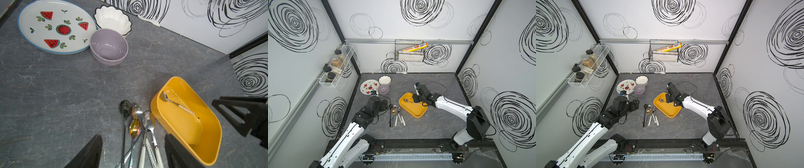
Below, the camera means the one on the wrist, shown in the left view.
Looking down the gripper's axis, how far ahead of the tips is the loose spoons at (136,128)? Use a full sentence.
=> The approach depth from the fingertips to the loose spoons at (136,128) is about 5.1 inches.
